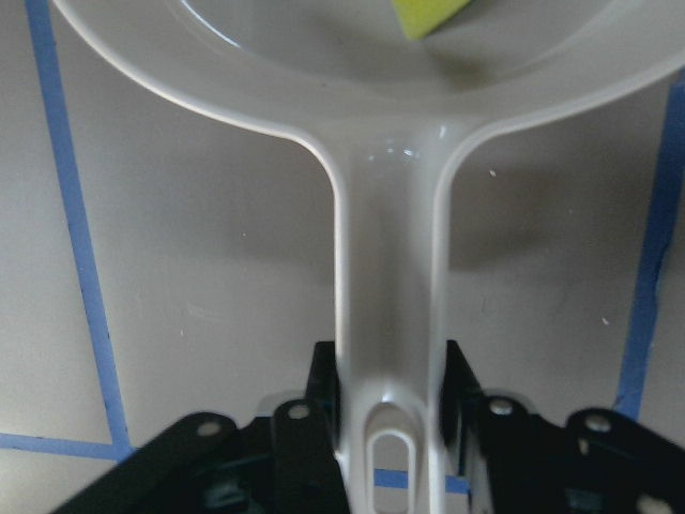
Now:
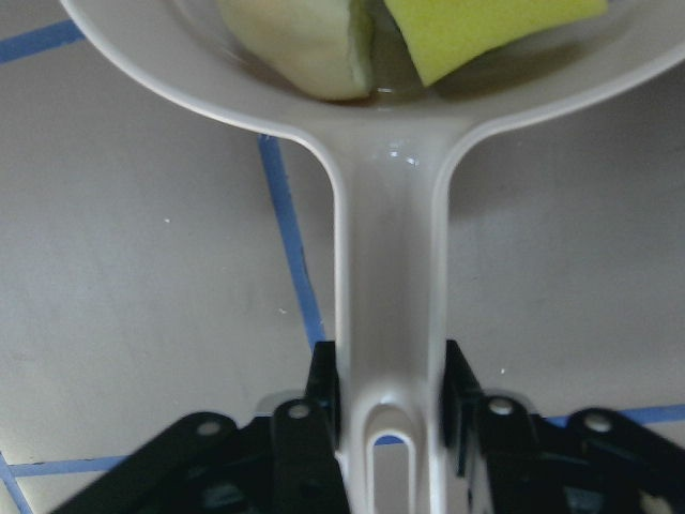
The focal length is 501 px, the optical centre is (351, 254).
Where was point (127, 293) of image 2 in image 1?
hidden
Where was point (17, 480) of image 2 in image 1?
hidden
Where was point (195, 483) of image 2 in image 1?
on the gripper
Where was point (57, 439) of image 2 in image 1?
hidden
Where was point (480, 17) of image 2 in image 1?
out of view
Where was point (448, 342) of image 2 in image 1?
on the gripper
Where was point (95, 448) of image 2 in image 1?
hidden
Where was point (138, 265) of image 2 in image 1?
hidden
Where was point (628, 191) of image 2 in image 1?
out of view
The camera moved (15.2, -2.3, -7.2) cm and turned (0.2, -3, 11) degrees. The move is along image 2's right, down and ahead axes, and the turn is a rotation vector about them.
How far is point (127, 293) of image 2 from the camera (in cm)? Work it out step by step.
Same point in image 1: hidden, so can't triangulate
Depth by eye ≈ 27.6 cm
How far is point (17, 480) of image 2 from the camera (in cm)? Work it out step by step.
Same point in image 1: hidden, so can't triangulate
Depth by eye ≈ 33.6 cm
